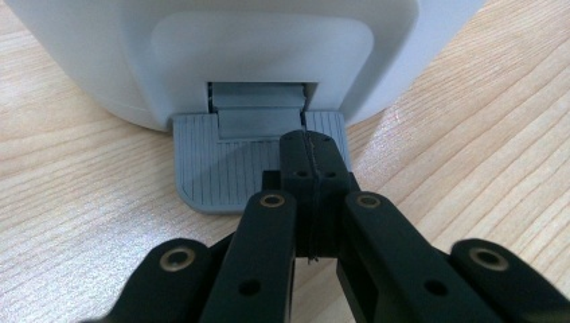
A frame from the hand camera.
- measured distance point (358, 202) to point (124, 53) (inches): 2.9
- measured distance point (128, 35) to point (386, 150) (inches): 4.4
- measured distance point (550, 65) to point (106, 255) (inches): 10.3
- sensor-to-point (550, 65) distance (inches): 7.2
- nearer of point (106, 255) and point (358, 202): point (358, 202)
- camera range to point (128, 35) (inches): 2.8
